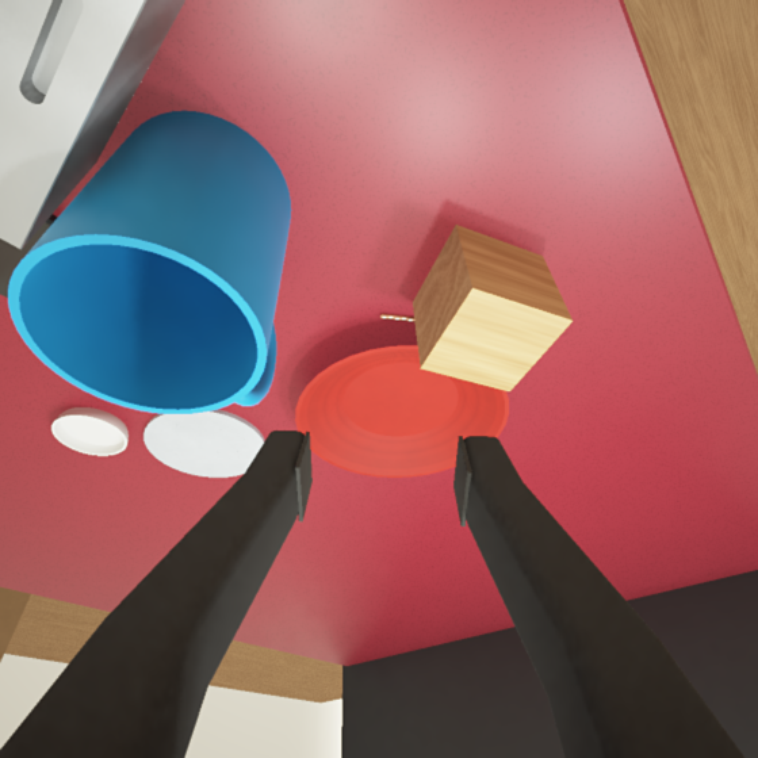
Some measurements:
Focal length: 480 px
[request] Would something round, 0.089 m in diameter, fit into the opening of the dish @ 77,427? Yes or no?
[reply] no
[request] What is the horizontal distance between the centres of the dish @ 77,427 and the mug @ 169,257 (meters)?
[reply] around 0.239 m
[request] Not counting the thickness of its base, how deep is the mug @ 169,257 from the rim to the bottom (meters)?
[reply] around 0.104 m
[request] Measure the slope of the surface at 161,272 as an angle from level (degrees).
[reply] around 89°
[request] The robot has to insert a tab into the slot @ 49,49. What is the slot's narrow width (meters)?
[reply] around 0.007 m
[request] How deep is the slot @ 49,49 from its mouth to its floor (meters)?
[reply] around 0.008 m
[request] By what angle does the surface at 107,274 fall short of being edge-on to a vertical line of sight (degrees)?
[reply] around 1°
